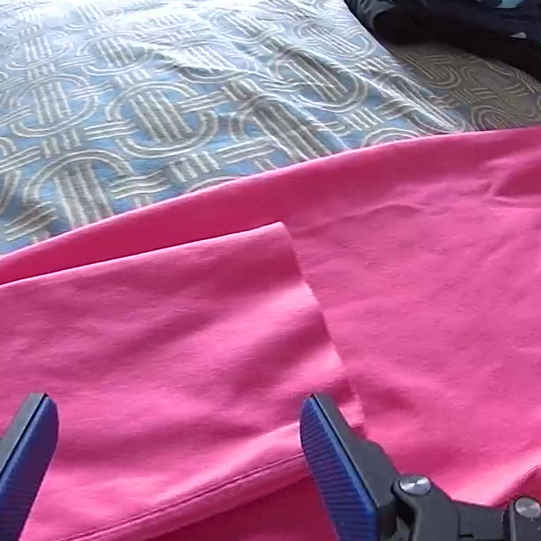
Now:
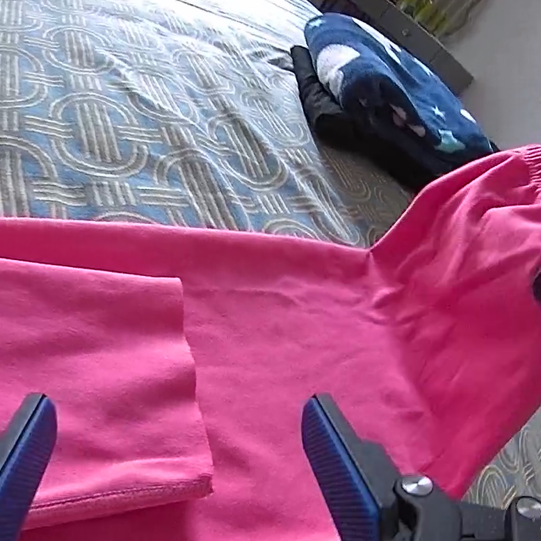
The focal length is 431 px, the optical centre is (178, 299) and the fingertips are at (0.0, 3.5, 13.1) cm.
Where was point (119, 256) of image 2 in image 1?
[214, 221]
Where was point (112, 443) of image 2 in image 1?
[248, 418]
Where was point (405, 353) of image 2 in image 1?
out of view
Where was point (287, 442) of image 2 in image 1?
[452, 365]
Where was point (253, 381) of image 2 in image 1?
[397, 306]
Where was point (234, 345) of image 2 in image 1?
[366, 274]
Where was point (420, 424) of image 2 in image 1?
out of view
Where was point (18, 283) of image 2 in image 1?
[113, 282]
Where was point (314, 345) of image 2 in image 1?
[453, 248]
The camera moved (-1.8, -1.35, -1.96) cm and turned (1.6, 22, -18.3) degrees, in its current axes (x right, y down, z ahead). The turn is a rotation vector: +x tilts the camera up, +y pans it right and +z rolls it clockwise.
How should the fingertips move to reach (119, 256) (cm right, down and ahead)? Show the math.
In image 1: (214, 221)
Lens distortion: small
Without the rotation = (214, 221) rotated by (-1.6, -22, 18.3) degrees = (70, 220)
Disparity in x = 70 - 119 = -49 px
Pixels from centre = 70 - 178 = -108 px
Depth = (focal length × move right - pixels from centre × move ahead) / disparity = (431 × (-1.8) - (-108) × (-1.96)) / (-49) = (-775.8 - 211.68) / (-49) = -987.48 / (-49) = 20.2 cm
Right of the camera = (x - centre x) × depth / focal length = (119 - 178) × 20.2 / 431 = -2.8 cm
Down from the camera = (y - centre y) × depth / focal length = (256 - 299) × 20.2 / 431 = -2.0 cm
Offset = (right, down, depth) - fingertips = (-2.8, -2.0, 20.2) - (0.0, 3.5, 13.1) = (-2.8, -5.5, 7.1) cm
Is that point where the fingertips would close? no
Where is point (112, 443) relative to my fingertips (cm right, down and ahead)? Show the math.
In image 1: (248, 418)
Lens distortion: small
Without the rotation = (248, 418) rotated by (-1.6, -22, 18.3) degrees = (38, 424)
Disparity in x = 38 - 112 = -74 px
Pixels from centre = 38 - 178 = -140 px
Depth = (focal length × move right - pixels from centre × move ahead) / disparity = (431 × (-1.8) - (-140) × (-1.96)) / (-74) = (-775.8 - 274.4) / (-74) = -1050.2 / (-74) = 14.2 cm
Right of the camera ≈ -2.3 cm
Down from the camera ≈ 5.0 cm
Offset = (right, down, depth) - fingertips = (-2.3, 5.0, 14.2) - (0.0, 3.5, 13.1) = (-2.3, 1.5, 1.1) cm
Is that point where the fingertips would close? maybe
